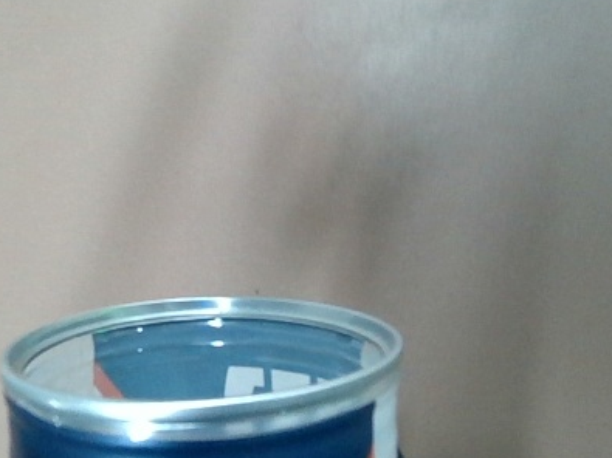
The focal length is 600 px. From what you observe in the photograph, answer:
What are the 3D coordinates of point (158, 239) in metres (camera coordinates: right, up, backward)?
(-0.077, -0.005, -0.308)

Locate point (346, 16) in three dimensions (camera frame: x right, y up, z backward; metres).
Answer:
(0.020, 0.110, -0.313)

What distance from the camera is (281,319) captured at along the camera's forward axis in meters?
0.158

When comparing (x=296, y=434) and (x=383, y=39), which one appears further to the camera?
(x=383, y=39)

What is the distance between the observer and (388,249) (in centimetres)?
29.6

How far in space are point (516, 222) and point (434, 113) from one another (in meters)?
0.065

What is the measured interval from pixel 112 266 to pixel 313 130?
12.6 centimetres

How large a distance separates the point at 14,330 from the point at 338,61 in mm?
223

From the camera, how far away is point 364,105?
12.06 inches

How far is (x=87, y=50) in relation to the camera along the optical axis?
0.325 meters

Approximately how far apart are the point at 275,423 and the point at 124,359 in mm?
68

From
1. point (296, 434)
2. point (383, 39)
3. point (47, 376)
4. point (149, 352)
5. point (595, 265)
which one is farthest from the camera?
point (383, 39)

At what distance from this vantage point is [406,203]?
0.298 meters

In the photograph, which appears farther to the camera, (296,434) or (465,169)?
(465,169)

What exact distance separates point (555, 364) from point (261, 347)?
0.181 m

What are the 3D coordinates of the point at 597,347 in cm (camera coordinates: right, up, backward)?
(13.1, -5.4, -28.2)

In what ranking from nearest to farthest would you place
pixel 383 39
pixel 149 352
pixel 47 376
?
1. pixel 47 376
2. pixel 149 352
3. pixel 383 39

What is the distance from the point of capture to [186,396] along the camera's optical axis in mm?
152

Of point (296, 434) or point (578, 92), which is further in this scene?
point (578, 92)

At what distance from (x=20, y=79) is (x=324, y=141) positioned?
17.6 cm

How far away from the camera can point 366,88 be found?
12.10 inches

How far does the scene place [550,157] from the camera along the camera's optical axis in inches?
11.59

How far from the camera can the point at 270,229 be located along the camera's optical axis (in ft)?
0.994
